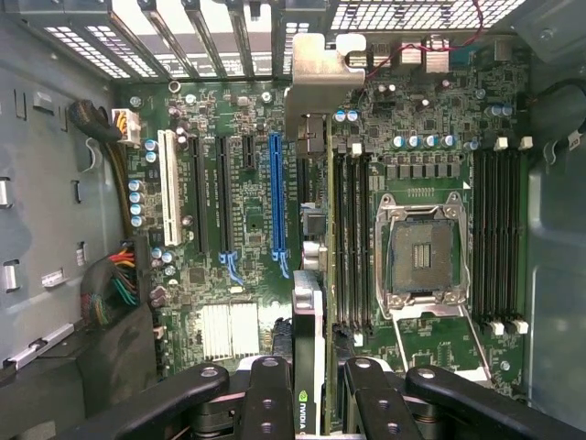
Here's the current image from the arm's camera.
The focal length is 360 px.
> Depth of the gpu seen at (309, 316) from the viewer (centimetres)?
about 13.5cm
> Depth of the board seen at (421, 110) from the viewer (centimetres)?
about 28.2cm
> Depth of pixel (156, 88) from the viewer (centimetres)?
about 27.3cm
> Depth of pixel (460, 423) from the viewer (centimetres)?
about 9.0cm
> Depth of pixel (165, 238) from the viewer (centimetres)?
about 26.9cm
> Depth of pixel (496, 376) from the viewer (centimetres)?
about 30.7cm
